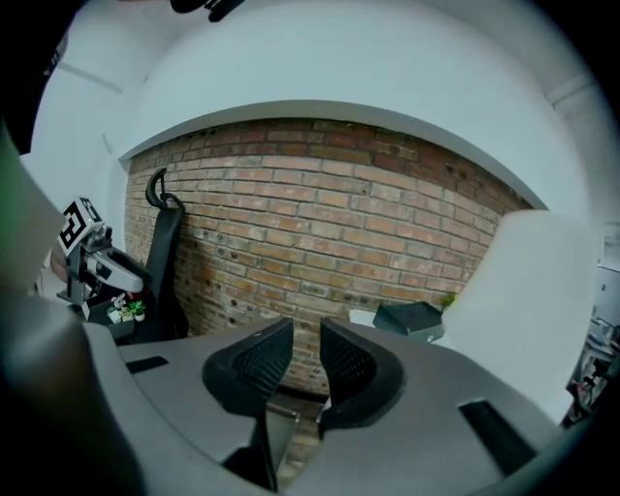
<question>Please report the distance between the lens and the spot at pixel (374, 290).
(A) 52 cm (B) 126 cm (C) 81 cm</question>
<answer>(A)</answer>
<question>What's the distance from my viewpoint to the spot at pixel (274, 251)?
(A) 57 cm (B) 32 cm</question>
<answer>(A)</answer>
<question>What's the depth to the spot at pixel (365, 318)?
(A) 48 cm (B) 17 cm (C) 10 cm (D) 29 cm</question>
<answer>(A)</answer>
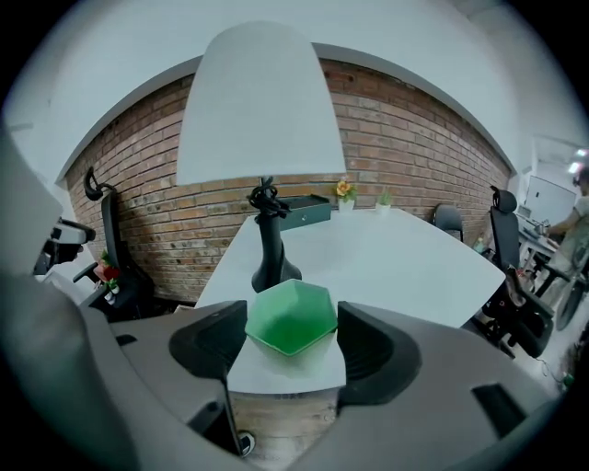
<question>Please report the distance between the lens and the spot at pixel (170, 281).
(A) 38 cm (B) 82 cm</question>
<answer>(B)</answer>
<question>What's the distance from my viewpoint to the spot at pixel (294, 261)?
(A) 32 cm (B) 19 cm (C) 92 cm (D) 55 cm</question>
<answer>(A)</answer>
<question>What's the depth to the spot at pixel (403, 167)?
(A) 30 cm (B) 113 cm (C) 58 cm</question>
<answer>(C)</answer>
